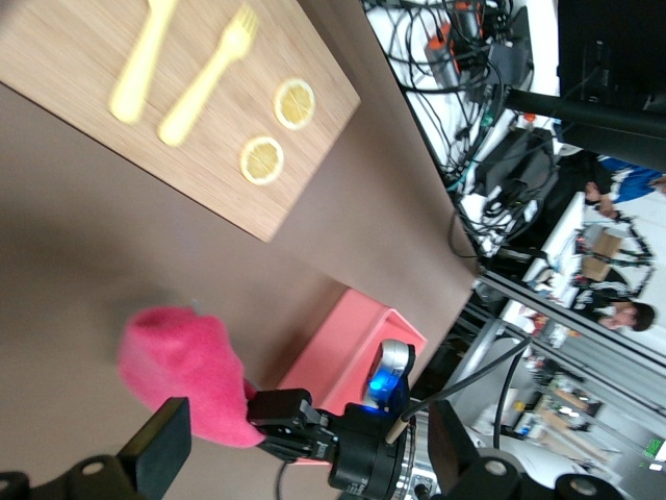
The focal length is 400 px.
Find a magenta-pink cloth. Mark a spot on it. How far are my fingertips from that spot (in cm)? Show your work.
Where the fingertips would meet: at (310, 407), depth ~ 16.4 cm
Magenta-pink cloth: at (177, 353), depth ~ 38.9 cm
Forward = object depth - fingertip depth = 38.9 - 16.4 = 22.5 cm
Right of the fingertips ~ -14.3 cm
Down from the fingertips ~ 3.4 cm
Total distance = sqrt(forward**2 + right**2 + down**2) = sqrt(22.5**2 + (-14.3)**2 + 3.4**2) = 26.9 cm
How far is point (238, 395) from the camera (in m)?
0.416
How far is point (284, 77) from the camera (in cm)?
47.9
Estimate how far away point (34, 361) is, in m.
0.417
